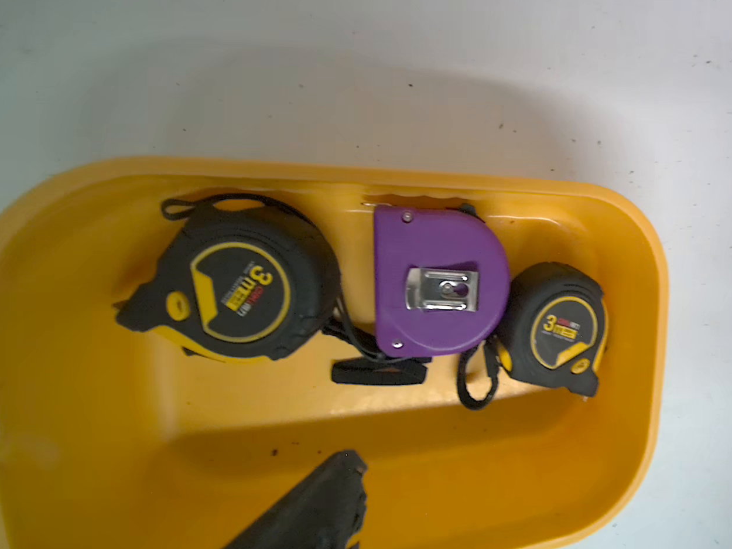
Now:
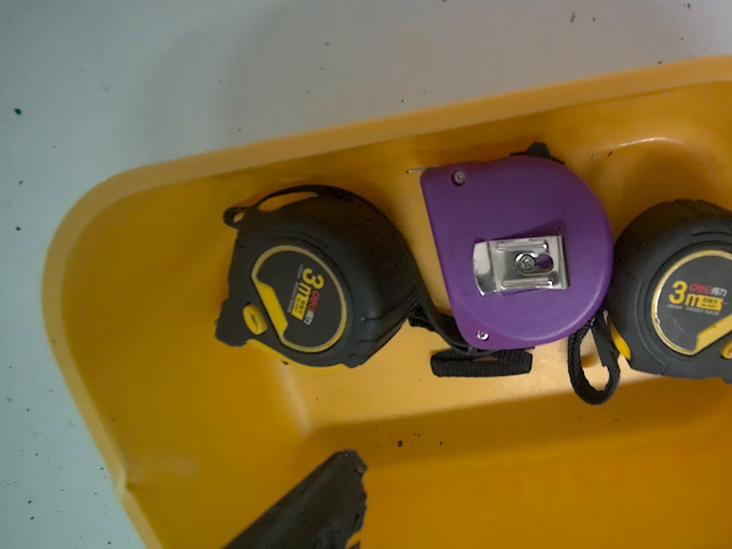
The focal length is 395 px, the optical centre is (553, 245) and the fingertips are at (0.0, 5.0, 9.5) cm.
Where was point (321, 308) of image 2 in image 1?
[261, 302]
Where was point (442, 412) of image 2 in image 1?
[328, 420]
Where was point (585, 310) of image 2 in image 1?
[484, 330]
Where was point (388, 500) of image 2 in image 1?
[254, 508]
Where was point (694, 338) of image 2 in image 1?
[556, 357]
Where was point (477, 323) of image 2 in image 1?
[396, 332]
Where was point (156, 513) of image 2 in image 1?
[10, 500]
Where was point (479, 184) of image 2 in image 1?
[420, 225]
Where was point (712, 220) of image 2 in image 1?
[576, 277]
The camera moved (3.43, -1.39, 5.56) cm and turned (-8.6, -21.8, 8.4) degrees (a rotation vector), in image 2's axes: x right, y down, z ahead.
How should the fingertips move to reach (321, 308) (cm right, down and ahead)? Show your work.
Match in image 1: (261, 302)
Lens distortion: small
Corrected for the turn = (261, 302) rotated by (8.6, 21.8, -8.4) degrees = (457, 262)
Shift in x = 457 - 321 = 136 px
Pixels from centre = 457 - 553 = -96 px
Depth = (focal length * move right - pixels from centre * move ahead) / shift = (395 * 3.43 - (-96) * 5.56) / 136 = (1354.85 - (-533.76)) / 136 = 1888.61 / 136 = 13.9 cm
Right of the camera ~ -8.2 cm
Down from the camera ~ 2.0 cm
From the fingertips = (right, down, depth) - fingertips = (-8.2, 2.0, 13.9) - (0.0, 5.0, 9.5) = (-8.2, -3.0, 4.4) cm
Would the fingertips close on that exact spot? no
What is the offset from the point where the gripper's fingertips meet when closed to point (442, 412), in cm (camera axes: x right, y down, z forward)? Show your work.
Match in image 1: (328, 420)
Lens distortion: small
Corrected for the turn = (328, 420) rotated by (8.6, 21.8, -8.4) degrees = (523, 353)
Shift in x = 523 - 442 = 81 px
Pixels from centre = 523 - 553 = -30 px
Depth = (focal length * move right - pixels from centre * move ahead) / shift = (395 * 3.43 - (-30) * 5.56) / 81 = (1354.85 - (-166.8)) / 81 = 1521.65 / 81 = 18.8 cm
Right of the camera ~ -5.3 cm
Down from the camera ~ 7.4 cm
From the fingertips = (right, down, depth) - fingertips = (-5.3, 7.4, 18.8) - (0.0, 5.0, 9.5) = (-5.3, 2.4, 9.3) cm
Would the fingertips close on that exact spot? no
